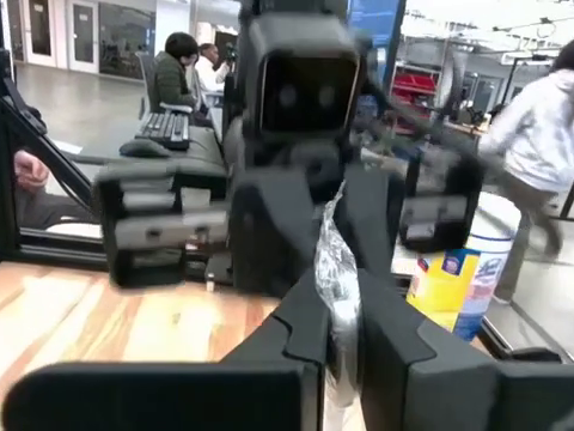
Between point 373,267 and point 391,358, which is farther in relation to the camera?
point 373,267

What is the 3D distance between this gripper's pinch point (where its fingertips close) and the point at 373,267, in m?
0.03

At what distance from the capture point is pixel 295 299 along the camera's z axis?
0.270 feet

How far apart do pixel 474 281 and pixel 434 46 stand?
509.5cm

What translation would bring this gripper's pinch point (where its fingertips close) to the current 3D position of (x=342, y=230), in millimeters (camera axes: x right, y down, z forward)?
(8, -13, 46)

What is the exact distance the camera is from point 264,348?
0.06 meters

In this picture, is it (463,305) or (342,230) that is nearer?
(342,230)

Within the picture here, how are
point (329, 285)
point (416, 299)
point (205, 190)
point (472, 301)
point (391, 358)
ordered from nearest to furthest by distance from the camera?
point (391, 358) → point (329, 285) → point (472, 301) → point (416, 299) → point (205, 190)

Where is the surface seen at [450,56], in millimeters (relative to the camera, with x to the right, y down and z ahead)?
(2059, -1996, 4823)

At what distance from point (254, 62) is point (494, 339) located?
553mm

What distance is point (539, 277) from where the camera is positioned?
9.779ft

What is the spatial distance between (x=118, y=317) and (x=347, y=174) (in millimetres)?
446

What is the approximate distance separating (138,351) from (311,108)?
392 millimetres

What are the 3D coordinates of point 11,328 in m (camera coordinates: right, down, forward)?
(-0.321, 0.132, 0.462)

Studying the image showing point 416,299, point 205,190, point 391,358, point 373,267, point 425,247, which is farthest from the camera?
point 205,190

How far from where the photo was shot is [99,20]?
465.5 cm

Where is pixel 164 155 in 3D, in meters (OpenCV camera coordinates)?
(-0.307, -0.152, 0.990)

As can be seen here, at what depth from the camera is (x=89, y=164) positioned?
0.91 m

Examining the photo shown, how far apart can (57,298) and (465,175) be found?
532mm

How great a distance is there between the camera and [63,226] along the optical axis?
688 mm

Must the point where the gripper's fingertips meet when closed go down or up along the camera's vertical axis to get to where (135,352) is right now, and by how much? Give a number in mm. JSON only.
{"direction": "down", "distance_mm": 140}

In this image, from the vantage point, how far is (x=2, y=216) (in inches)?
22.25

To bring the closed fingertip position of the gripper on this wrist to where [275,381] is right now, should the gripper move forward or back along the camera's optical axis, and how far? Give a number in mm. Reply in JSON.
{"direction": "back", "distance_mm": 73}

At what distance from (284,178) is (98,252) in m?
0.55

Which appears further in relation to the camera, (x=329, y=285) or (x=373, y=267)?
(x=373, y=267)

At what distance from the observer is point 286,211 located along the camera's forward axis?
0.15 m

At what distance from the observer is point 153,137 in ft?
3.40
